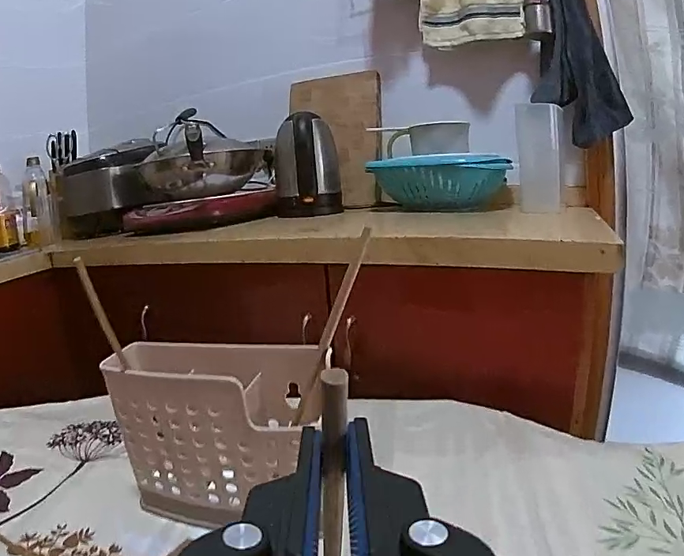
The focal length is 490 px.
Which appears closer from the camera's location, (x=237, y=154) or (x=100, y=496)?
(x=100, y=496)

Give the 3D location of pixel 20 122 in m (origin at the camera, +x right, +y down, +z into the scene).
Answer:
(-1.131, -0.584, 1.386)

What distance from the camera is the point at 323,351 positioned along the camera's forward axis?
1.183 ft

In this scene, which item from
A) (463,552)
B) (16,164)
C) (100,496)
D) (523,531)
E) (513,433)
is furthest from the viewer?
(16,164)

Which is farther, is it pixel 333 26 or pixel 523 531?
pixel 333 26

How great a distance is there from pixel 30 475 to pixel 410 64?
1.155 metres

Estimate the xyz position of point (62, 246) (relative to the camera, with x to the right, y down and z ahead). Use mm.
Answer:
(-675, -90, 1032)

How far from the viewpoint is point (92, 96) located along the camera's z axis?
1.619m

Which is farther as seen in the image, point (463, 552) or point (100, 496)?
point (100, 496)

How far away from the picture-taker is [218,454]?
0.341 m

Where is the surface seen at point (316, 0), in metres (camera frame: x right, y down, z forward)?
(-0.067, -0.774, 1.187)

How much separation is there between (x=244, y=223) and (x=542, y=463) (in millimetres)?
788

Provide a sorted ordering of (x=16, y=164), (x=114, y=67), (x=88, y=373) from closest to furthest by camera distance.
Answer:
1. (x=88, y=373)
2. (x=16, y=164)
3. (x=114, y=67)

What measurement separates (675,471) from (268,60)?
1.338 m

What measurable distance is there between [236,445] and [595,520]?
0.299 metres

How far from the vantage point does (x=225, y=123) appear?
138.1 cm

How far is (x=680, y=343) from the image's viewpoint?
1174 mm

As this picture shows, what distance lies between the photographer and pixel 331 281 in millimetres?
708

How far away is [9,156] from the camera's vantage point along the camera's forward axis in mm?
1358

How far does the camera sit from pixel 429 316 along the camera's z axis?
0.654m

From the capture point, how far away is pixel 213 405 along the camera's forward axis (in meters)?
0.330

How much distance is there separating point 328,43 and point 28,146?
1.106 metres

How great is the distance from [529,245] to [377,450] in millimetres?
302
